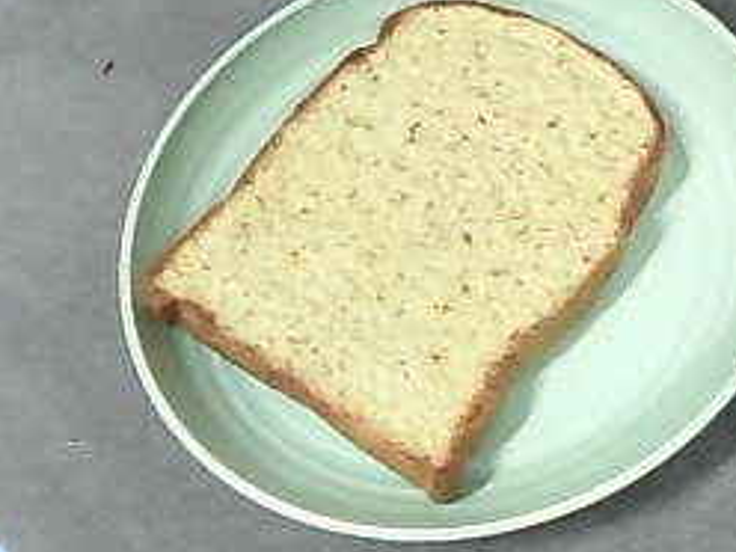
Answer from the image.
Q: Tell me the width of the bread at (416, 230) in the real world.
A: Roughly 11.3cm.
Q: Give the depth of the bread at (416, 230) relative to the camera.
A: Roughly 40.1cm.
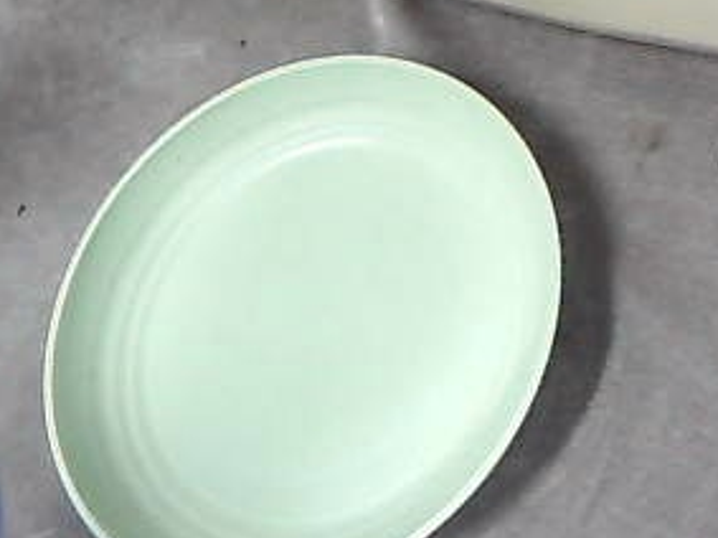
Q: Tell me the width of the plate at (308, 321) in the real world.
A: Roughly 19.6cm.
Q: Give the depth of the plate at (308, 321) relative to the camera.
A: Roughly 41.0cm.
